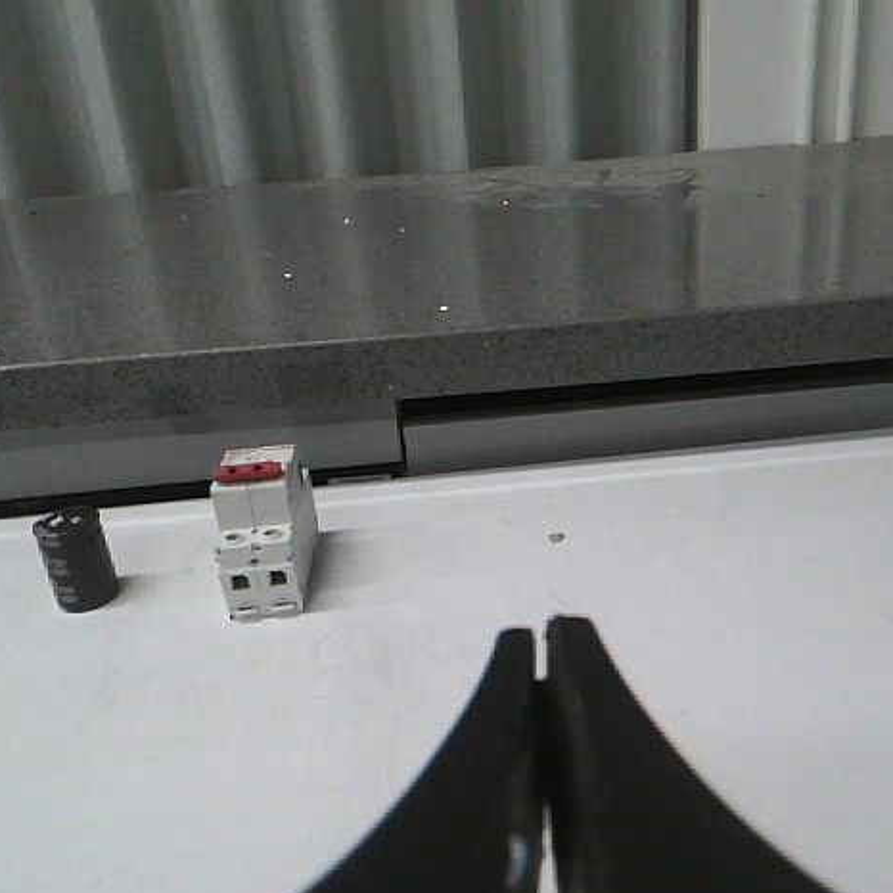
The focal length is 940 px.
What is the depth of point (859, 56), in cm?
109.2
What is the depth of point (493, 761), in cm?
8.2
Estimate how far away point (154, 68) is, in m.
1.004
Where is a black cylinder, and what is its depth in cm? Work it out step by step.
Pixel: (71, 541)
Opposite edges: (61, 511), (95, 608)
Size in pixels = sqrt((95 - 61)^2 + (608 - 511)^2) = 103 px
Physical size: about 5.2 cm
Depth = focal length * physical size / size in pixels = 940 * 5.2 / 103 = 47.5 cm
